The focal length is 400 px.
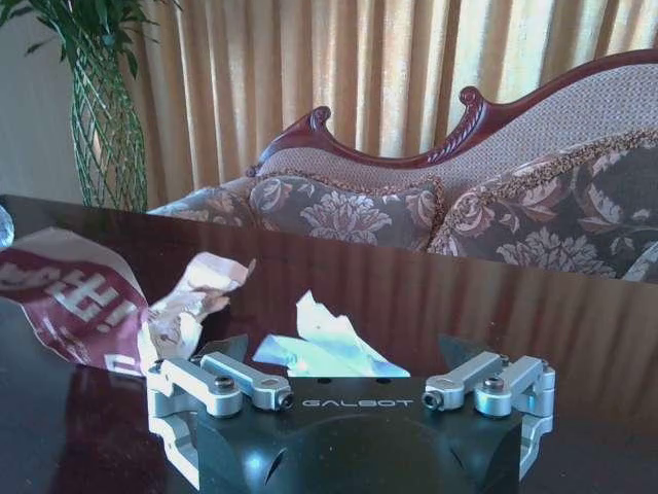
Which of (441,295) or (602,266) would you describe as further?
(602,266)

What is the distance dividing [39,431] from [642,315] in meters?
0.402

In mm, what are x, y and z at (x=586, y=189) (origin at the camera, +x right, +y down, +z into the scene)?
(737, -168, 1124)

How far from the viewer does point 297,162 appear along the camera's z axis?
1.615 m

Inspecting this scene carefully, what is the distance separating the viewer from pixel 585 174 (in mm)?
1122

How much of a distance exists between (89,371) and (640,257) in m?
1.267

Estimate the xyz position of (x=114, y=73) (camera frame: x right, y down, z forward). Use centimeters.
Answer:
(-94.2, -79.0, 179.2)

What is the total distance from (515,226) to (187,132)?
2.024m

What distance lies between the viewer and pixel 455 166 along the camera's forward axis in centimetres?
146.7

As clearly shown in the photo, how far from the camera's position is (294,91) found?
2183 millimetres

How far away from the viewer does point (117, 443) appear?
196 mm

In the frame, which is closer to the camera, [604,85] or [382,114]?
[604,85]

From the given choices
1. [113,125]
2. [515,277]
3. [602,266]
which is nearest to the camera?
[515,277]

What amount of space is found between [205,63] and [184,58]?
0.126m

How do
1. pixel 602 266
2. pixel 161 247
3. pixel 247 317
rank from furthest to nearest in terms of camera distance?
pixel 602 266 > pixel 161 247 > pixel 247 317

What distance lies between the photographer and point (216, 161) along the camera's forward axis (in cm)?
247.7

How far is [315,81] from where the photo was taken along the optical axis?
212.9 cm

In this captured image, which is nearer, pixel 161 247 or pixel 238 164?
pixel 161 247

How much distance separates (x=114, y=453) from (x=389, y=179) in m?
1.405

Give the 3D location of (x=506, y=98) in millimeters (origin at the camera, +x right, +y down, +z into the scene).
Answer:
(820, -683, 1806)

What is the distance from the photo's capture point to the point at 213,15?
2179 mm

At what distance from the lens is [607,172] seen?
43.26 inches

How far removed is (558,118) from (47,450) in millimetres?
1513
